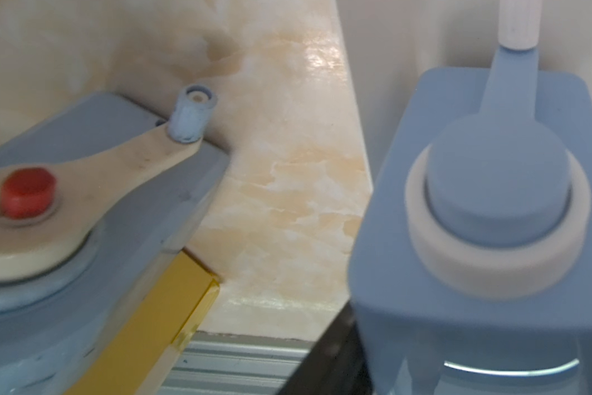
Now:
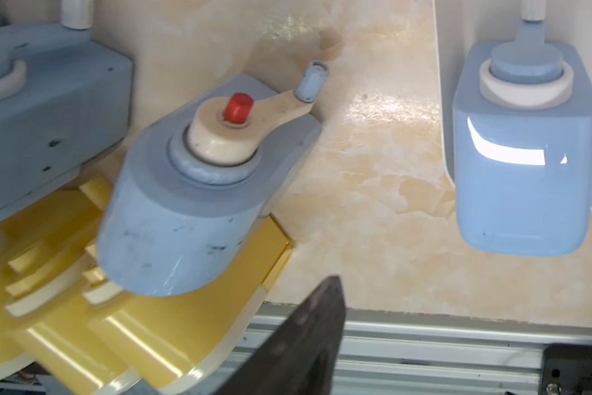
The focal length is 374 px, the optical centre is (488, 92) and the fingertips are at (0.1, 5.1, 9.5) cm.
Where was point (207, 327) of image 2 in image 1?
out of view
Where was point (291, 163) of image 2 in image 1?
[168, 230]
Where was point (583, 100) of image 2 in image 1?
out of view
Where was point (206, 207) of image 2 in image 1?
out of view
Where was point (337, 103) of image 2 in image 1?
[247, 129]
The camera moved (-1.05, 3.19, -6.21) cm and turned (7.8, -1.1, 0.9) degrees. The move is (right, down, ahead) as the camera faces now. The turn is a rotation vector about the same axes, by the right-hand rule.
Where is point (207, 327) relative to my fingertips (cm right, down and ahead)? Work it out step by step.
Match in image 1: out of view, so can't triangulate
Depth by eye ≈ 19.7 cm
Right of the camera ≈ -14.8 cm
Down from the camera ≈ 11.5 cm
From the fingertips = (right, down, depth) - fingertips = (-14.8, 11.5, 19.7) - (0.1, 5.1, 9.5) = (-14.9, 6.4, 10.2) cm
Between the fingers? no
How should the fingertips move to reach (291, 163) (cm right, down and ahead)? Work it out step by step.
Match in image 1: (168, 230)
Lens distortion: small
Without the rotation = (168, 230) rotated by (-7.8, 1.1, -0.9) degrees = (163, 294)
Parallax in y = 294 - 163 = 131 px
Pixels from centre = 294 - 92 = 202 px
Depth = (focal length · move down - pixels from centre · move ahead) / parallax = (374 · 3.19 - 202 · (-6.21)) / 131 = (1193.06 - (-1254.42)) / 131 = 2447.48 / 131 = 18.7 cm
Right of the camera ≈ -9.9 cm
Down from the camera ≈ 3.3 cm
From the fingertips = (right, down, depth) - fingertips = (-9.9, 3.3, 18.7) - (0.1, 5.1, 9.5) = (-10.0, -1.8, 9.2) cm
Between the fingers? no
